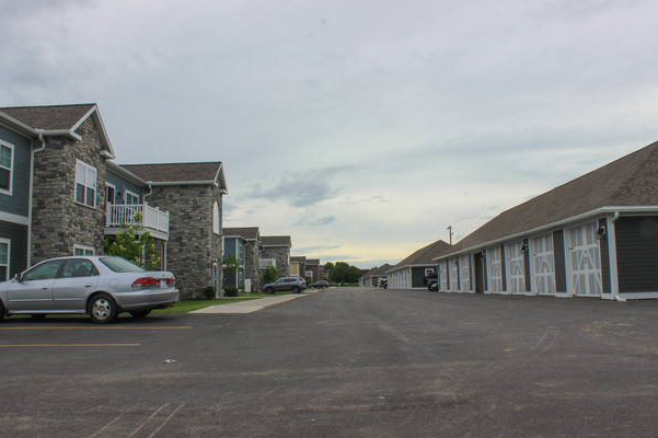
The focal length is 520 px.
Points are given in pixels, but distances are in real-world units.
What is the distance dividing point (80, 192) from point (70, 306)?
874cm

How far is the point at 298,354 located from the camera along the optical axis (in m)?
7.50

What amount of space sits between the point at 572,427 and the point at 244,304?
15.9m

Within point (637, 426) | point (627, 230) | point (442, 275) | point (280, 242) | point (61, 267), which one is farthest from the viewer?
point (280, 242)

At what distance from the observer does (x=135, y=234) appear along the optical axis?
20720mm

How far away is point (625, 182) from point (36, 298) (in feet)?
63.9

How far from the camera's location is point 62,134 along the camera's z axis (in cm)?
1814

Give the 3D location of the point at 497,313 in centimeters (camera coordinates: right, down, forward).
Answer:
(436, 245, 1359)

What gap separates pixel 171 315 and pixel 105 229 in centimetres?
997

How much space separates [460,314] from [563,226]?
10229 mm

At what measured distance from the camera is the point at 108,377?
19.9 ft

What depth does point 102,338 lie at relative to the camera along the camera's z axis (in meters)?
9.45

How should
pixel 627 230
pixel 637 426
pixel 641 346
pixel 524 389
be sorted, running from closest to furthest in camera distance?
1. pixel 637 426
2. pixel 524 389
3. pixel 641 346
4. pixel 627 230

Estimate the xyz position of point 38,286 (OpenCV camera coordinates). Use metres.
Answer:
(-6.79, 1.58, 12.20)

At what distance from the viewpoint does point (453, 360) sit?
669 cm

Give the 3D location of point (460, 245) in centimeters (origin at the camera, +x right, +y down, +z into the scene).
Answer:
(1012, 207, 4052)

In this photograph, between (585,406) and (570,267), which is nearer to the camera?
(585,406)

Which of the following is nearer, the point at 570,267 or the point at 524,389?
the point at 524,389

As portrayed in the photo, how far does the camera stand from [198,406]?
4664 mm

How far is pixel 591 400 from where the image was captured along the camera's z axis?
459 centimetres

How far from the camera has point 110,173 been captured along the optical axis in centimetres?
2401

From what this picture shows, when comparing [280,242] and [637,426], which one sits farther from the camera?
[280,242]

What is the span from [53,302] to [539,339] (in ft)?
34.3
